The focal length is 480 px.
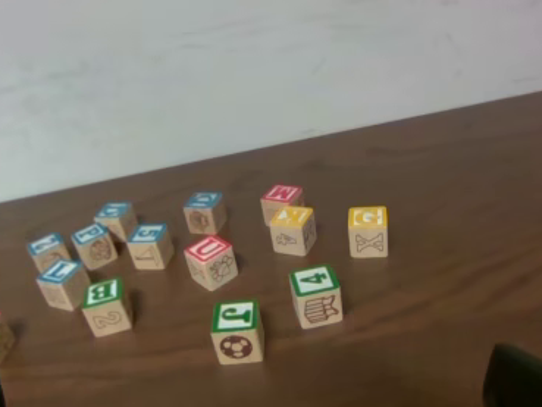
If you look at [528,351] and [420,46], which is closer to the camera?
[528,351]

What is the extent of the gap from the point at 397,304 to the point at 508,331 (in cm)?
7.1

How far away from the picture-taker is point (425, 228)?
42.3 centimetres

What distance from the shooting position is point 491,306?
1.091ft

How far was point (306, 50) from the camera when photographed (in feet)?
1.91

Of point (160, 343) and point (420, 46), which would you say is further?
point (420, 46)

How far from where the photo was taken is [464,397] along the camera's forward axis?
0.27 meters

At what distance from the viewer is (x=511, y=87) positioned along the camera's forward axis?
0.64m

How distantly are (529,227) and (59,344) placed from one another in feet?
1.28

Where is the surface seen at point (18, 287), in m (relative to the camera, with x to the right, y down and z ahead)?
(-0.242, 0.080, 0.433)

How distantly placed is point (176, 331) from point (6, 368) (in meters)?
0.13

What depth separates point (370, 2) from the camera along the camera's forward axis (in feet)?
1.87

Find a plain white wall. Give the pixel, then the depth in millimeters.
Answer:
(207, 50), 566 millimeters

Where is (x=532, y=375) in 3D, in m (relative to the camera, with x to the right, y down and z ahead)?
(0.044, 0.029, 0.083)

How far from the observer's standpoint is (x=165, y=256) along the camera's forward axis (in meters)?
0.42

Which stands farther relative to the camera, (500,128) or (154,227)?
(500,128)

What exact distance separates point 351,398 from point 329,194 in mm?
248

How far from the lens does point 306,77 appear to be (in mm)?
597
